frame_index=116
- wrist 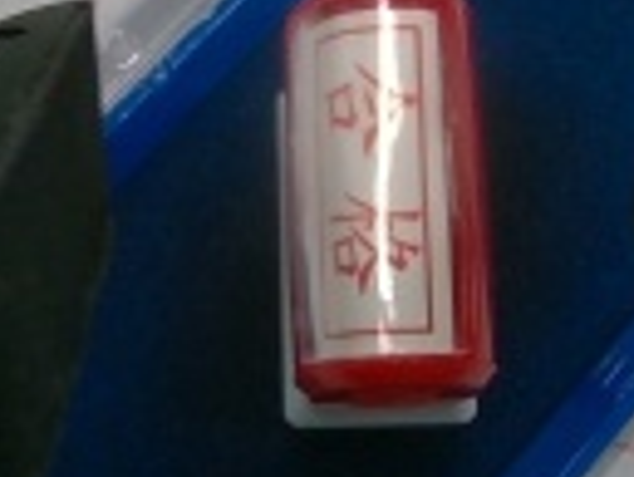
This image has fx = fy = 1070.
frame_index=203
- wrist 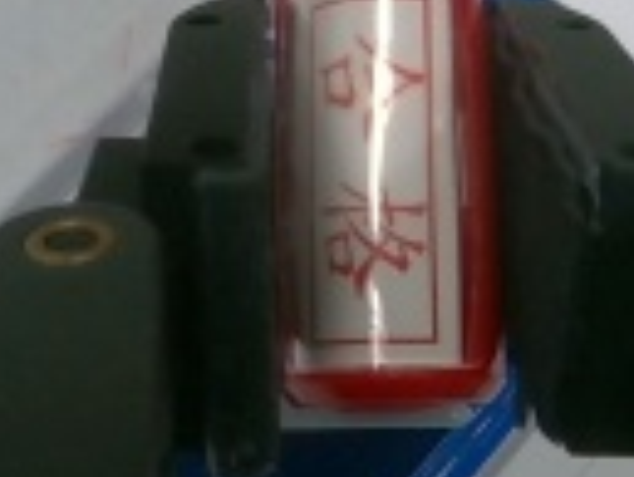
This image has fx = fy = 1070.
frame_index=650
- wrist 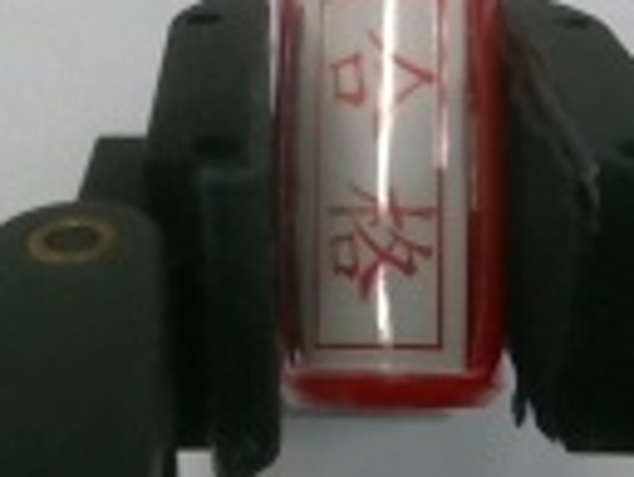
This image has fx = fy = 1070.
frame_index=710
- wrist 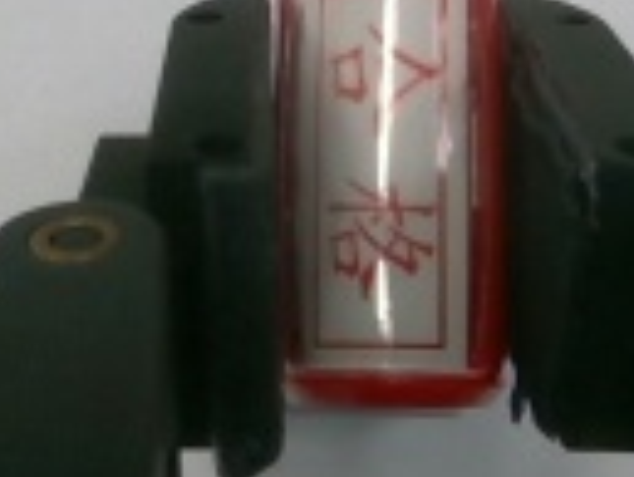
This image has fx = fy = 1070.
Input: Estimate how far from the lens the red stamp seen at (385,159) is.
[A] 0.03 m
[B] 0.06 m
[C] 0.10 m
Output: C
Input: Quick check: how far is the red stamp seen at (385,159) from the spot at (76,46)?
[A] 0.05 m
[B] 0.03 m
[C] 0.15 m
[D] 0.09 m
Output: A
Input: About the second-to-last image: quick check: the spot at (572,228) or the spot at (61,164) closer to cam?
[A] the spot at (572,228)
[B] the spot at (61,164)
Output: A
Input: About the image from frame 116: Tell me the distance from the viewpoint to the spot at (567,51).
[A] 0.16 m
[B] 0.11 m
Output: A
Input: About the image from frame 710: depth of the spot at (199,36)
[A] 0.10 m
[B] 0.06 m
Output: A
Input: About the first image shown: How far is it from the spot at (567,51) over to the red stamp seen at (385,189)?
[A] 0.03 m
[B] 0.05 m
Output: B
